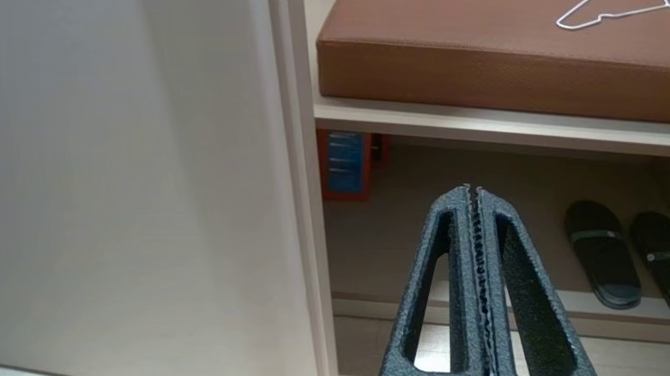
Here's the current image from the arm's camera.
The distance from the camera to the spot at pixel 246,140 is 575 mm.
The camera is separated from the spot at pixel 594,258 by 988 mm.
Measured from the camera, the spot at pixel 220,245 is 679 mm away.
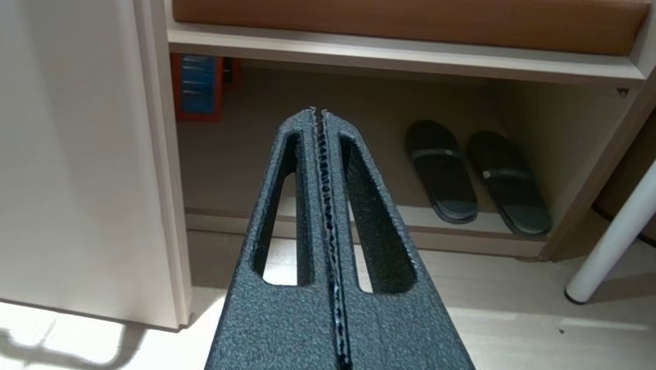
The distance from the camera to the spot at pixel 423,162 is 1116 mm.
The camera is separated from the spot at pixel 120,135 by 583 mm.
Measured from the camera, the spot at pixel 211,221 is 1019 mm away.
